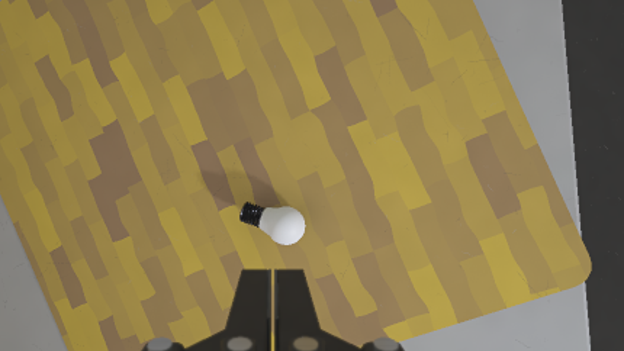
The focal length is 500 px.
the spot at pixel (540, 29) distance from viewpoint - 28.8 cm.
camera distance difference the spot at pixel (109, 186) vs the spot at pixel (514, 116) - 6.0 cm.
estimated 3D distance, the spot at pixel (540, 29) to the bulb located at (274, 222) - 18.2 cm.
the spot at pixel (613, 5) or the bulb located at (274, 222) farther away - The spot at pixel (613, 5).
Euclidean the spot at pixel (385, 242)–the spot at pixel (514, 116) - 10.3 cm.
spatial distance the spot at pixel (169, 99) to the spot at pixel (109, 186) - 7.9 cm.
